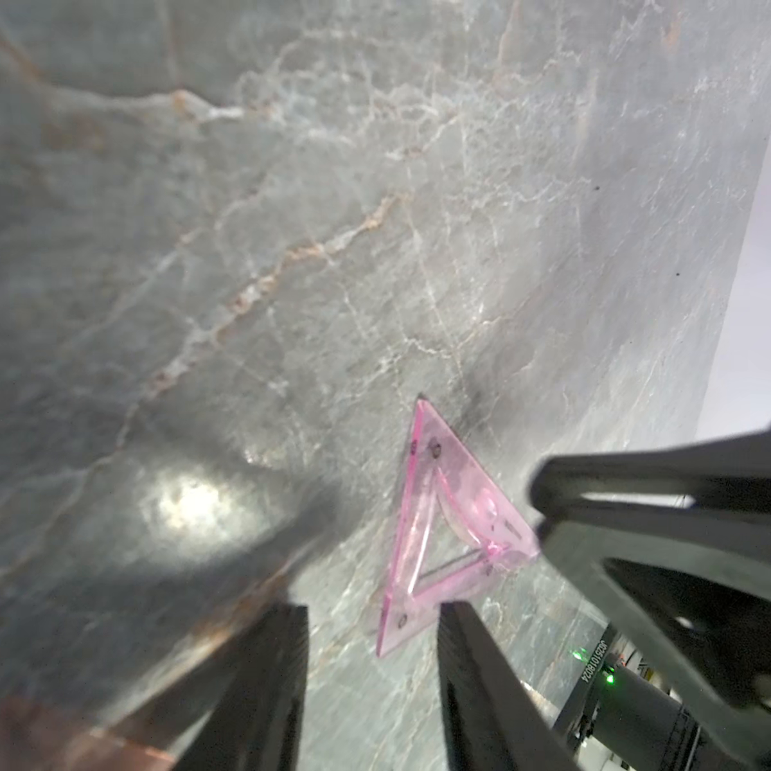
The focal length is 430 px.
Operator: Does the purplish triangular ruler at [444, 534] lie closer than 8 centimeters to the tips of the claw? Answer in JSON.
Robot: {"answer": true}
